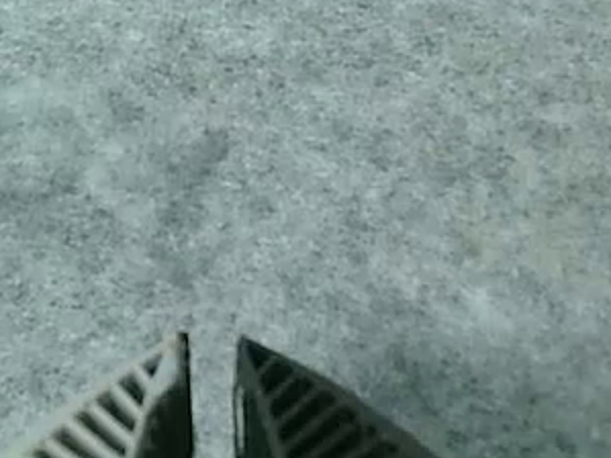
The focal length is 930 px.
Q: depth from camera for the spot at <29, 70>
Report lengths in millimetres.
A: Roughly 178 millimetres from the viewpoint.
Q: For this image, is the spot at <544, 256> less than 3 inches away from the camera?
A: Nope.
